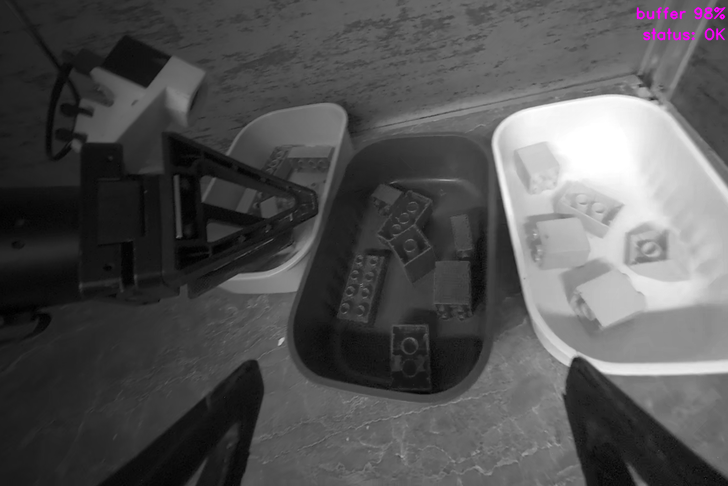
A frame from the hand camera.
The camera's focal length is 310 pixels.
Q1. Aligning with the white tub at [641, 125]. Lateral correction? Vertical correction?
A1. Aiming the tool tip at the white tub at [641, 125] without moving forward requires 24.1 cm right and 1.1 cm up.

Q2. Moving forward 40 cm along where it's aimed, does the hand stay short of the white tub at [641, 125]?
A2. no

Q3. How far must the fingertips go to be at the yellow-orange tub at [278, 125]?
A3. From the end effector fingertips to the yellow-orange tub at [278, 125] it is 43.6 cm.

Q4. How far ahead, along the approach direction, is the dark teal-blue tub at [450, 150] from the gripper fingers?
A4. The forward distance from the fingertips along the approach axis to the dark teal-blue tub at [450, 150] is 27.5 cm.

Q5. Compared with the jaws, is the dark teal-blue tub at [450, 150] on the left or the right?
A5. The side of the gripper that the dark teal-blue tub at [450, 150] is on is the right.

